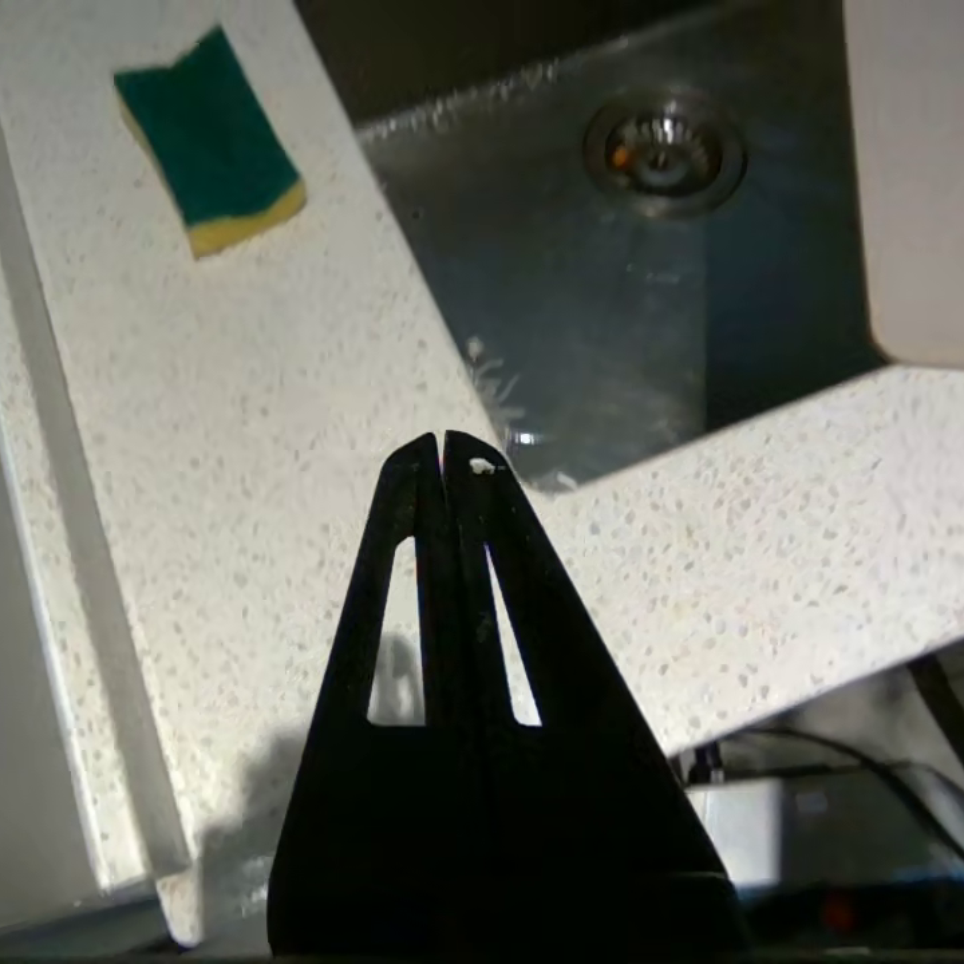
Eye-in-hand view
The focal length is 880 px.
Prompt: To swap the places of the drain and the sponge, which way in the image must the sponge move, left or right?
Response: Right.

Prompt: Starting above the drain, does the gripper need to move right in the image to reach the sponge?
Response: No.

